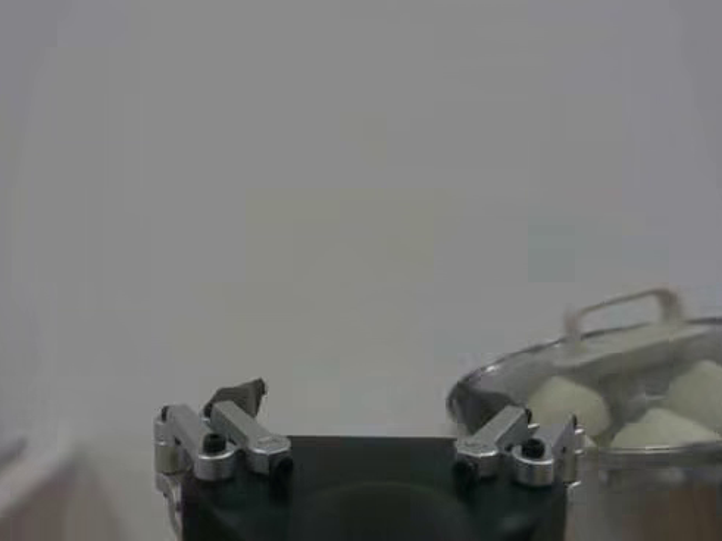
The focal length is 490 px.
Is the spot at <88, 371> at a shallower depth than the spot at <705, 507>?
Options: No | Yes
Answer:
No
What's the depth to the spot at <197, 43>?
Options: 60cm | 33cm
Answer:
60cm
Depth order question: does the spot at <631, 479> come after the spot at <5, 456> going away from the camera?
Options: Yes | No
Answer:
No
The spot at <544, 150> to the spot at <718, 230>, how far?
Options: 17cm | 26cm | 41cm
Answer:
26cm
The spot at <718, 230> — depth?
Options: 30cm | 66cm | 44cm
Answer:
66cm
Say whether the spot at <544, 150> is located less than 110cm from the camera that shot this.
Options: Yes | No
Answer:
Yes
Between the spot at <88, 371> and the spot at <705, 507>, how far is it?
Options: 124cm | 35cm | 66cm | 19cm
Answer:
66cm
